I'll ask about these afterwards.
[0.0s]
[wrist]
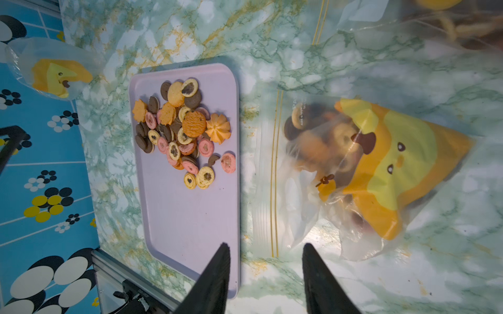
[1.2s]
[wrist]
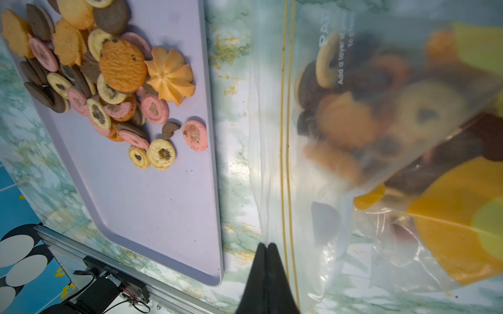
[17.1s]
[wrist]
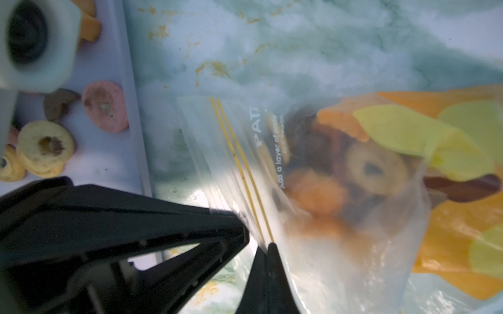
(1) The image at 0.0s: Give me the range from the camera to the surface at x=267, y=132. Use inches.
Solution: 9.8 inches.
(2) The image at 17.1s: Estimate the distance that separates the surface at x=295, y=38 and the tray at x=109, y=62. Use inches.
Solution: 4.7 inches.
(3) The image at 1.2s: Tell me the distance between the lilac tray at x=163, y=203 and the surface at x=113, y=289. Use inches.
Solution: 13.9 inches.
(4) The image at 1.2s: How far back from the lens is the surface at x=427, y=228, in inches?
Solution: 4.0 inches.
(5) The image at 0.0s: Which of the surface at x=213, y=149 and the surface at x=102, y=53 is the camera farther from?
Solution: The surface at x=102, y=53.
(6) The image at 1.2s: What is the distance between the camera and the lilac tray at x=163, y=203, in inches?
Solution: 9.7 inches.
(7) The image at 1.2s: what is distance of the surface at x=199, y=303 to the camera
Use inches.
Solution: 13.4 inches.
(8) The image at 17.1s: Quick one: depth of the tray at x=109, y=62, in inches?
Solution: 4.4 inches.
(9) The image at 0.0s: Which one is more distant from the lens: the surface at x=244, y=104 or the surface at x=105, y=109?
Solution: The surface at x=105, y=109.
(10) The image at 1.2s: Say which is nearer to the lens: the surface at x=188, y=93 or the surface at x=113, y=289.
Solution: The surface at x=188, y=93.
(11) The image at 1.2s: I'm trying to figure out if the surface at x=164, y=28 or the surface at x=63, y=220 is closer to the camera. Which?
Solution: The surface at x=164, y=28.
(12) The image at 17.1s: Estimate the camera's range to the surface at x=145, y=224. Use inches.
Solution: 2.6 inches.
